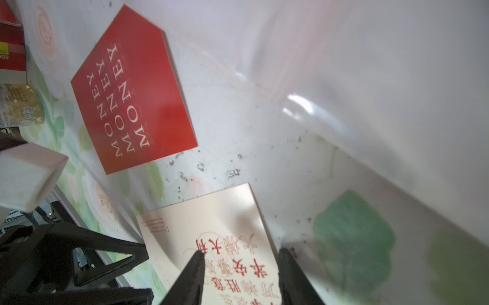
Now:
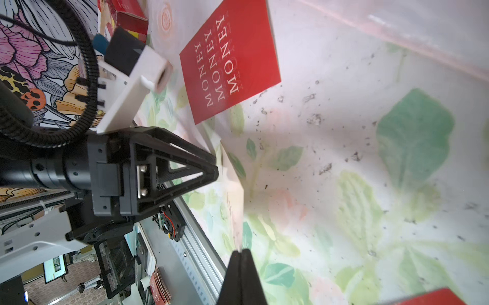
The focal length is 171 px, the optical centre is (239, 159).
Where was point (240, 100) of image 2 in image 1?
[154, 157]
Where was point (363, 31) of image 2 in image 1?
[285, 107]
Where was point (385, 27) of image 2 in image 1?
[311, 111]
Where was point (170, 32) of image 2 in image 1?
[53, 50]
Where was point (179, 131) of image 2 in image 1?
[89, 178]
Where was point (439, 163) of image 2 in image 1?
[381, 278]
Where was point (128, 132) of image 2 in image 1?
moved
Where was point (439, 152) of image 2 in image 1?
[382, 267]
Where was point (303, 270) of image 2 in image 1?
out of view
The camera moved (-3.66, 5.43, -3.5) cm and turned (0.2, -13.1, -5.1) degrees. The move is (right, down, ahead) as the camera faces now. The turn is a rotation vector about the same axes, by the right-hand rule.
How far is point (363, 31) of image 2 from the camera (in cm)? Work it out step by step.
Same point in image 1: (285, 107)
Lens distortion: small, but non-square pixels can throw off triangulation
Estimated depth ≈ 10.4 cm
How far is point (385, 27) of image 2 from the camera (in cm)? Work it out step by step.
Same point in image 1: (311, 111)
Lens distortion: small, but non-square pixels can throw off triangulation
Estimated depth ≈ 9.6 cm
